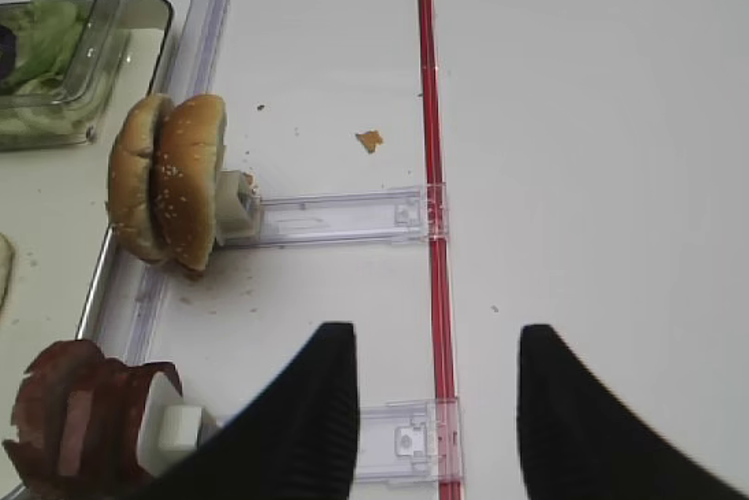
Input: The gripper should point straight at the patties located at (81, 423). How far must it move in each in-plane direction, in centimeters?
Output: Left 14.3 cm, down 11.3 cm.
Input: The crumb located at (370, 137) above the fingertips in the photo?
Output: Yes.
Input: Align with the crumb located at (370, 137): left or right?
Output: Left.
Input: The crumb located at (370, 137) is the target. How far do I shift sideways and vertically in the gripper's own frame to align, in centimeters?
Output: Left 4.4 cm, down 5.7 cm.
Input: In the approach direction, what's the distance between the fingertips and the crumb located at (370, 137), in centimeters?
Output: 32.8 cm.
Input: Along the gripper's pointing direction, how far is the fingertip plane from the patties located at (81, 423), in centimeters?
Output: 12.0 cm.
